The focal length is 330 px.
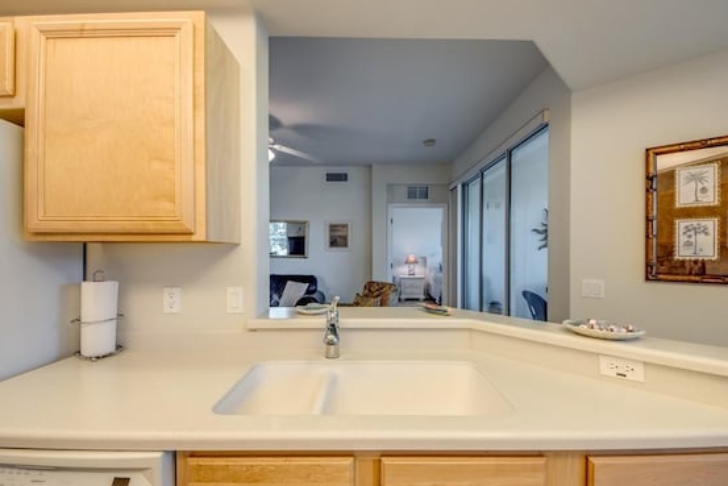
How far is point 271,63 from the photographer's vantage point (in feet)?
8.38

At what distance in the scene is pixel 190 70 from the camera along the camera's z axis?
1.19 meters

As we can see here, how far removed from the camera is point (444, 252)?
227 inches

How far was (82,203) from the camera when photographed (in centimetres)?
118

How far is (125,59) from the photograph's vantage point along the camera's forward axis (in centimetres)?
119

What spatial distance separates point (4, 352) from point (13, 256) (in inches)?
13.0

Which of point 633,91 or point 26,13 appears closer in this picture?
point 26,13

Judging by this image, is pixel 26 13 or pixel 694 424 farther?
pixel 26 13

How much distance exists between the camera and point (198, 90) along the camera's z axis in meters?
1.20

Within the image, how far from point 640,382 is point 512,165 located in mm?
2649

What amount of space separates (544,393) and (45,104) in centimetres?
195

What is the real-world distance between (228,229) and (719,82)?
2637mm

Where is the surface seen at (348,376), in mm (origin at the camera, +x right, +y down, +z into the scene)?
(-61, 544, 1326)

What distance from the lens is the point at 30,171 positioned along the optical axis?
117 cm

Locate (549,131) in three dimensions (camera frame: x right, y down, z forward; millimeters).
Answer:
(1428, -854, 2490)

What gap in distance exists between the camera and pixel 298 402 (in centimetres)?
130

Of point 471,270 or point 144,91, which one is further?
point 471,270

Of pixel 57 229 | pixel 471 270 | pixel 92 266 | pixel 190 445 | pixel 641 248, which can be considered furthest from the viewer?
pixel 471 270

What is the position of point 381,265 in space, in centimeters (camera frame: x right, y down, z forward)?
(31, 39, 558)

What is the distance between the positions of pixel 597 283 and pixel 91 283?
2.74m

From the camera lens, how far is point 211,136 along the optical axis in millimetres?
1249

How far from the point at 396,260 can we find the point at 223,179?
6.32 meters

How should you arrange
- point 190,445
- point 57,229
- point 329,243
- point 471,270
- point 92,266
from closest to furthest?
point 190,445, point 57,229, point 92,266, point 471,270, point 329,243
